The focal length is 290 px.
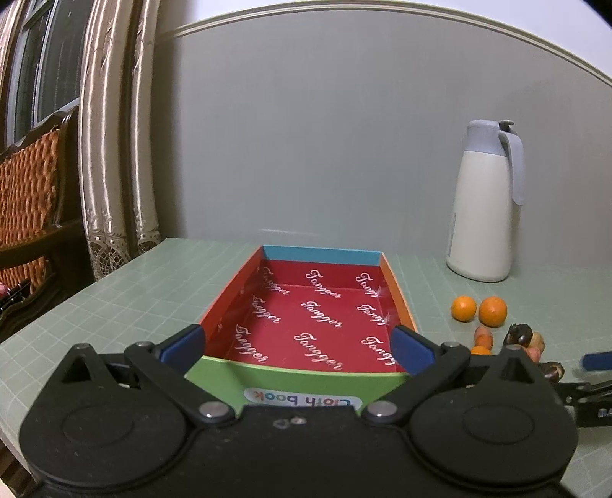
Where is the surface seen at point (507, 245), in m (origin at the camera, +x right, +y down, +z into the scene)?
(0.340, -0.025, 0.381)

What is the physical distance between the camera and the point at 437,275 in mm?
447

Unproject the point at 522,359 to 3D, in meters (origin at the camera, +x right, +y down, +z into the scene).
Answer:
(0.078, 0.035, 0.074)

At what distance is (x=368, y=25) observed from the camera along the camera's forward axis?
1.421 feet

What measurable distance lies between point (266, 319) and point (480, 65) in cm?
64.5

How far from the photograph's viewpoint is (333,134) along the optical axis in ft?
1.748

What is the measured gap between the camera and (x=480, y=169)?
1.205 ft

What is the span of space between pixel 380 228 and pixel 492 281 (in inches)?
10.07

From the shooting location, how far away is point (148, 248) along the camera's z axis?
23.75 inches

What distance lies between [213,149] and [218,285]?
0.355 meters

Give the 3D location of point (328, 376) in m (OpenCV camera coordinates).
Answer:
(0.016, 0.069, 0.160)

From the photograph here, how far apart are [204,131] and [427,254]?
553 millimetres

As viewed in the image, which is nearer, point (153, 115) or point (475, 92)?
point (475, 92)

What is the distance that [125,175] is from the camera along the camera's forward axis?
0.544m

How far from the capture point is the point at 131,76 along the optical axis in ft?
1.555

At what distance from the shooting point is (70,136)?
50.9 centimetres

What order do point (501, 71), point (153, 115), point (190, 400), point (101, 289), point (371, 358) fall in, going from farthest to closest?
point (153, 115) > point (501, 71) > point (101, 289) > point (371, 358) > point (190, 400)

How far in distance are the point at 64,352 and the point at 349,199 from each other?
0.551 m

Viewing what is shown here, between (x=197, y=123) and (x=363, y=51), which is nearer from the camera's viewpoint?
(x=363, y=51)

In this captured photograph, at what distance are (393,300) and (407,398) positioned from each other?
232mm

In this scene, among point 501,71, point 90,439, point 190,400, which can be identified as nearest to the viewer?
point 90,439

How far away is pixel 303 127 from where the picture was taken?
0.539 metres

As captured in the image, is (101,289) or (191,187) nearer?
(101,289)
